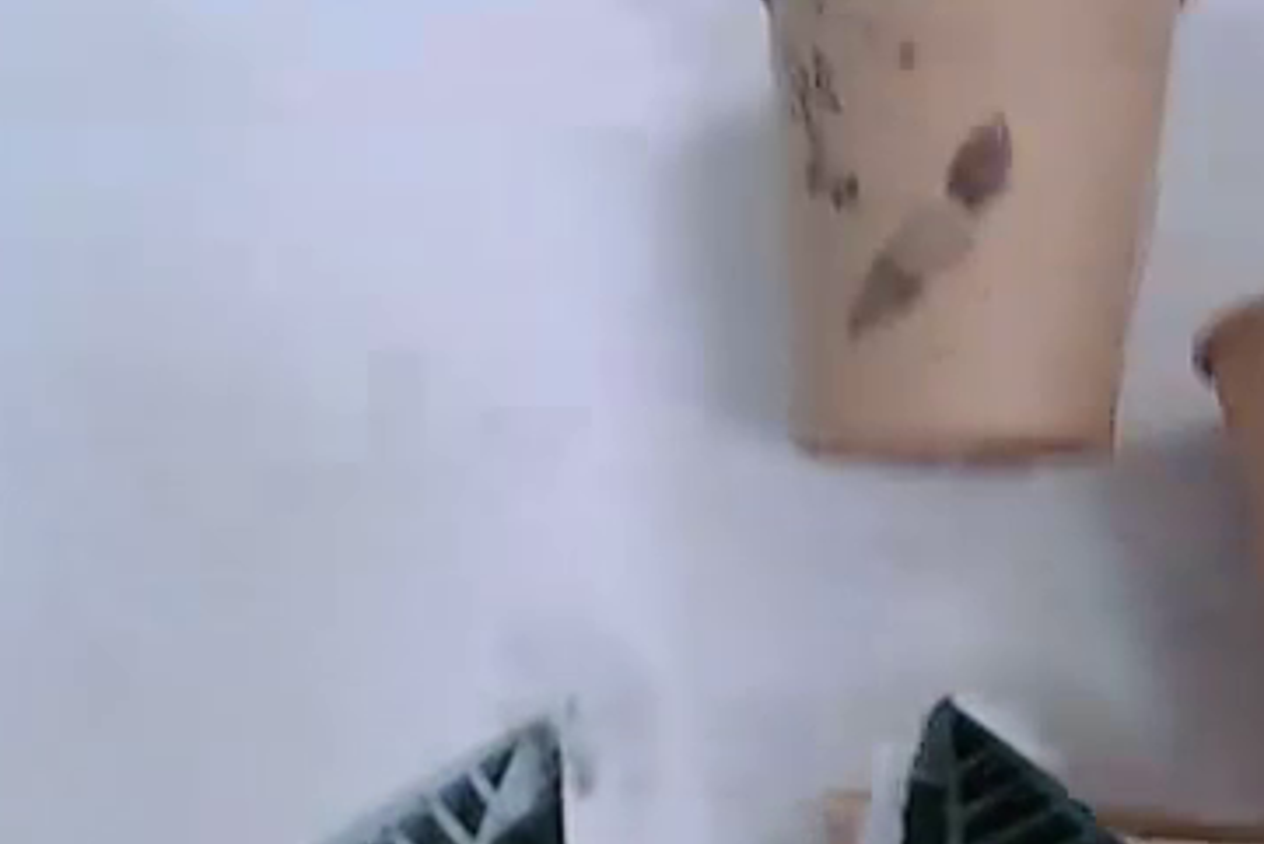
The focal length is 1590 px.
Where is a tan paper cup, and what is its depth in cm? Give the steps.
Position in the image: (971, 26)
Opposite edges: (789, 168), (1153, 168)
Size in pixels = 1153 - 789 = 364 px
Actual size ≈ 5.6 cm
Distance = focal length × actual size / size in pixels = 1590 × 5.6 / 364 = 24.5 cm
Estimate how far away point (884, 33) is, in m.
0.23
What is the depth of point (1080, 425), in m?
0.24
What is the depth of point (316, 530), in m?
0.31
